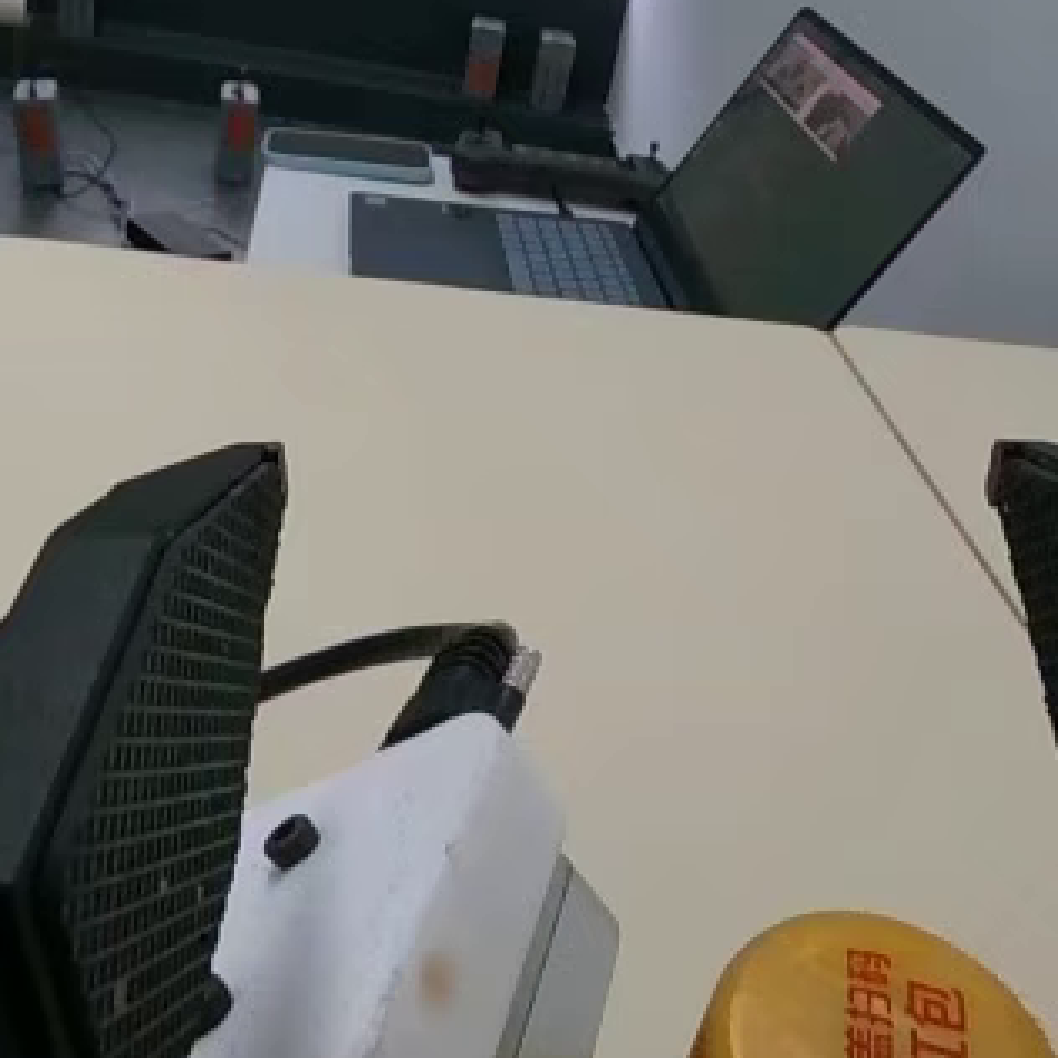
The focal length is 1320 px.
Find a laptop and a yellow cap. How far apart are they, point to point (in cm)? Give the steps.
Laptop: pixel (825, 165), depth ≈ 95.8 cm
Yellow cap: pixel (852, 1042), depth ≈ 11.2 cm
Offset across the image ≈ 28.5 cm
Depth offset = 95.8 - 11.2 = 84.6 cm
Straight-line distance = √(offset across the image² + depth offset²) = √(28.5² + 84.6²) = 89.3 cm
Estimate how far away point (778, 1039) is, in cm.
11.1
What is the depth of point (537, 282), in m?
0.92
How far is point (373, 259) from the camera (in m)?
0.90
